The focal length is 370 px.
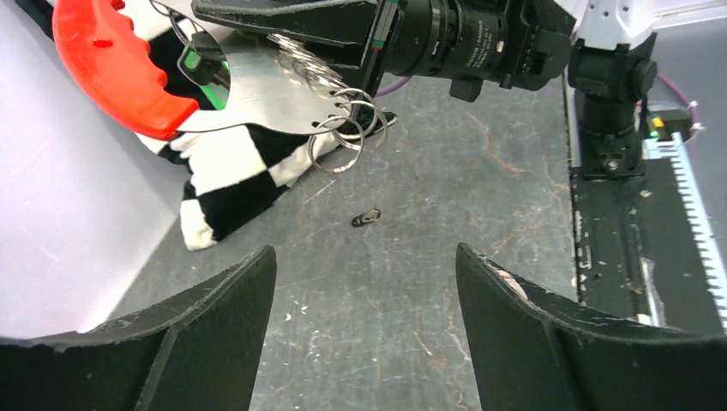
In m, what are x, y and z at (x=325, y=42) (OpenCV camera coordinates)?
(-0.021, -0.078, 0.176)

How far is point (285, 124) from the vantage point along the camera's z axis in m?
0.135

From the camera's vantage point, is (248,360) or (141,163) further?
(141,163)

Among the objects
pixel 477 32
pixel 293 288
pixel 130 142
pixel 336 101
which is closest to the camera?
pixel 336 101

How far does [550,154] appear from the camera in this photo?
537 mm

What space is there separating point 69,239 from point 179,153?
222 mm

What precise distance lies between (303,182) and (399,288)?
299 mm

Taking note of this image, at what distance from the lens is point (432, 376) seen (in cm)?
39.6

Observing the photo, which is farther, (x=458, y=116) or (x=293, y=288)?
(x=458, y=116)

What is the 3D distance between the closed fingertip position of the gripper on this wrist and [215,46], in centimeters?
10.8

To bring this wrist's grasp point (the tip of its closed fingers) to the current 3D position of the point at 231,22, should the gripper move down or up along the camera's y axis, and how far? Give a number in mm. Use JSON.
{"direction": "up", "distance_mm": 93}

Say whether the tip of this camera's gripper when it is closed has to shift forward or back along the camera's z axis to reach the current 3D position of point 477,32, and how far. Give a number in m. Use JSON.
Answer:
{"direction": "forward", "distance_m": 0.095}

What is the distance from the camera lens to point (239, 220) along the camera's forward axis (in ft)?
2.117

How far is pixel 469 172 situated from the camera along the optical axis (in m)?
0.565

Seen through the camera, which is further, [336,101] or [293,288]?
[293,288]

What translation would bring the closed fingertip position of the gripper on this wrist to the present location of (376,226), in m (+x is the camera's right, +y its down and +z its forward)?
(0.013, 0.011, 0.408)

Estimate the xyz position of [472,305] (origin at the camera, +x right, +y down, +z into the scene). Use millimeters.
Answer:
(35, 34, 126)

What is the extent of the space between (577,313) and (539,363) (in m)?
0.015

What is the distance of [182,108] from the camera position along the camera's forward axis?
12.3cm

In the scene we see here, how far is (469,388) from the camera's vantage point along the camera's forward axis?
1.238 feet

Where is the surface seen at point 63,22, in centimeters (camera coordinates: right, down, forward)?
(-11.4, -6.9, 13.7)

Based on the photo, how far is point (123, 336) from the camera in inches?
2.62

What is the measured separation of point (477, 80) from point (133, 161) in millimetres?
676

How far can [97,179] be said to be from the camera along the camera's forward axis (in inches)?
25.25

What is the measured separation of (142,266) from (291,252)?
1.034 feet

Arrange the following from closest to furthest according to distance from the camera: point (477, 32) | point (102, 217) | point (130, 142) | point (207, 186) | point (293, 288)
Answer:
1. point (477, 32)
2. point (293, 288)
3. point (207, 186)
4. point (102, 217)
5. point (130, 142)

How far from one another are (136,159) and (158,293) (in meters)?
0.265
